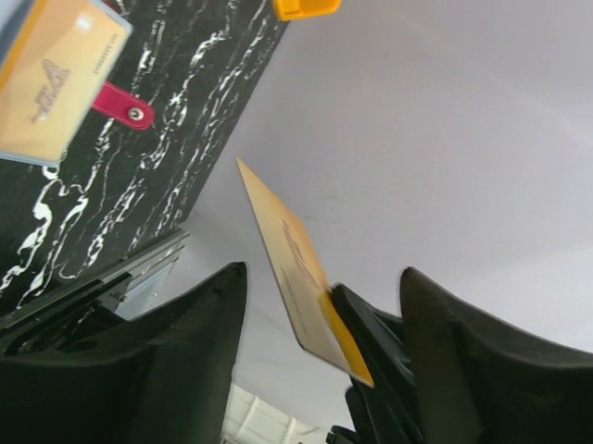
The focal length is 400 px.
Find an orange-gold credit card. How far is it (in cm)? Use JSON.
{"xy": [65, 50], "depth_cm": 19.6}
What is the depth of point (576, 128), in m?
0.633
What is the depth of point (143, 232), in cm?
53.1
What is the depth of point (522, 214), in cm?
67.0
